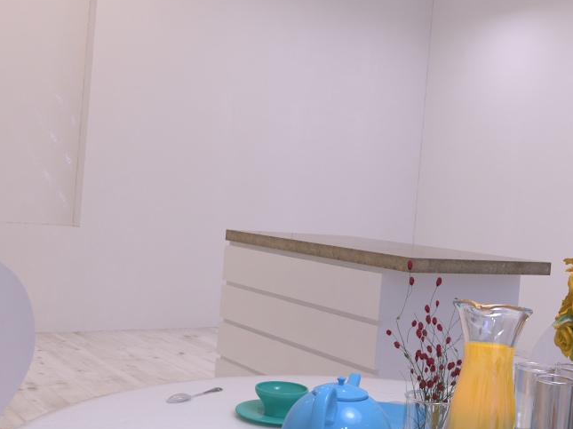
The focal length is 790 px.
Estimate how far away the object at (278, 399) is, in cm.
129.3
